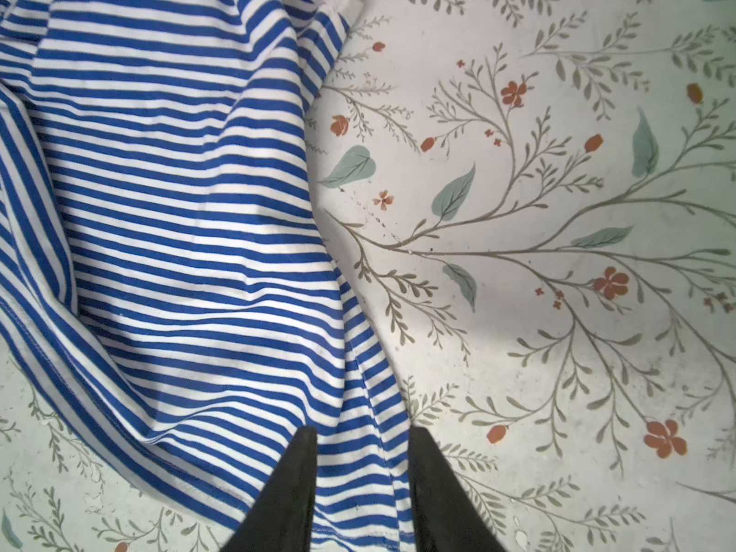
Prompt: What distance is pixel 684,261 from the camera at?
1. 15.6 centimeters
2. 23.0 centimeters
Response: 1

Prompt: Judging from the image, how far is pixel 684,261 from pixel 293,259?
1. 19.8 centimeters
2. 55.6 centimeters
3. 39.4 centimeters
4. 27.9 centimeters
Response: 1

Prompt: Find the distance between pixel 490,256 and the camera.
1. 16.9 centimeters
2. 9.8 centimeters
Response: 1

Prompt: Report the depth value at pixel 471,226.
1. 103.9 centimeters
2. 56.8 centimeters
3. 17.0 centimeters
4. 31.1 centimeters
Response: 3

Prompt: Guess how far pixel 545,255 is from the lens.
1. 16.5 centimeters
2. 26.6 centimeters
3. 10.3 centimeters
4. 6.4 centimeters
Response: 1

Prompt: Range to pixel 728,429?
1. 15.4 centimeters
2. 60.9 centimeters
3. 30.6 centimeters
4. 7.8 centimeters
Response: 1

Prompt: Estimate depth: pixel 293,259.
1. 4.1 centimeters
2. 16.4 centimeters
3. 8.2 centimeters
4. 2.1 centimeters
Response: 2

